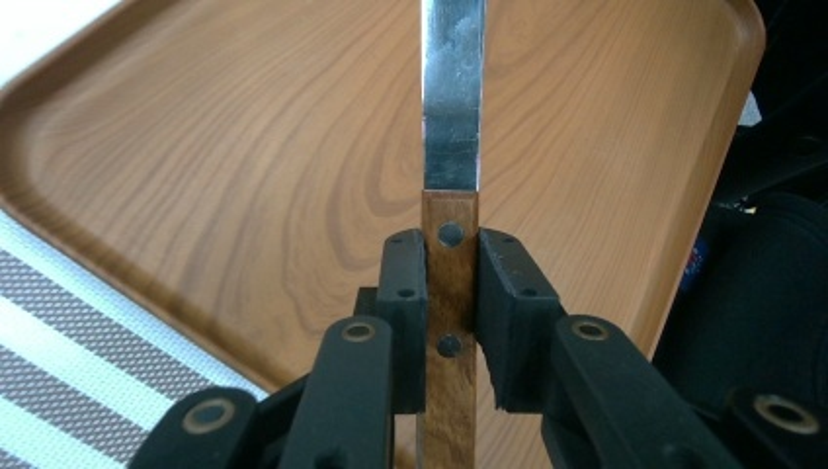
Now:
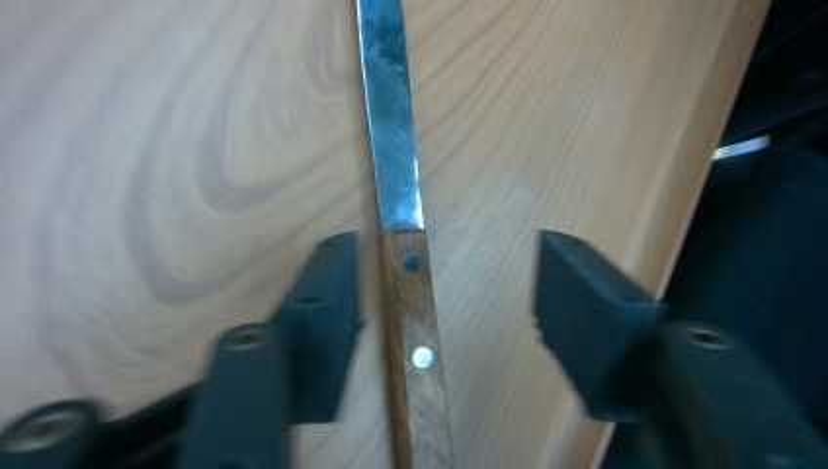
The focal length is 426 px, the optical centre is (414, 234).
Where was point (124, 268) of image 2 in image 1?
[325, 246]
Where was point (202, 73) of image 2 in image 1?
[368, 133]
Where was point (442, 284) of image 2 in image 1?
hidden
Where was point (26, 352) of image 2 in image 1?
[275, 291]
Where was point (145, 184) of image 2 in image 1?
[338, 197]
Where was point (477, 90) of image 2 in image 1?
[534, 146]
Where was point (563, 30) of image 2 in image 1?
[592, 106]
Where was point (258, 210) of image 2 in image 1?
[399, 217]
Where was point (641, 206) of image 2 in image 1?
[657, 230]
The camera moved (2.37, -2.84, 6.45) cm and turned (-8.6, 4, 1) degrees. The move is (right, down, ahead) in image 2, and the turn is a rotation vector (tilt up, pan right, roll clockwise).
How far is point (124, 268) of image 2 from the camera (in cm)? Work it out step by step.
Match in image 1: (325, 246)
Lens distortion: small
With the camera's turn undone = (325, 246) rotated by (8.6, -4, -1) degrees = (292, 183)
Disparity in x = 292 - 124 = 168 px
Pixels from centre = 292 - 414 = -122 px
Depth = (focal length * move right - pixels from centre * move ahead) / disparity = (426 * 2.37 - (-122) * 6.45) / 168 = (1009.62 - (-786.9)) / 168 = 1796.52 / 168 = 10.7 cm
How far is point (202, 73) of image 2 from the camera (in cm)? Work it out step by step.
Match in image 1: (368, 133)
Lens distortion: small
With the camera's turn undone = (368, 133) rotated by (8.6, -4, -1) degrees = (332, 62)
Disparity in x = 332 - 202 = 130 px
Pixels from centre = 332 - 414 = -82 px
Depth = (focal length * move right - pixels from centre * move ahead) / disparity = (426 * 2.37 - (-82) * 6.45) / 130 = (1009.62 - (-528.9)) / 130 = 1538.52 / 130 = 11.8 cm
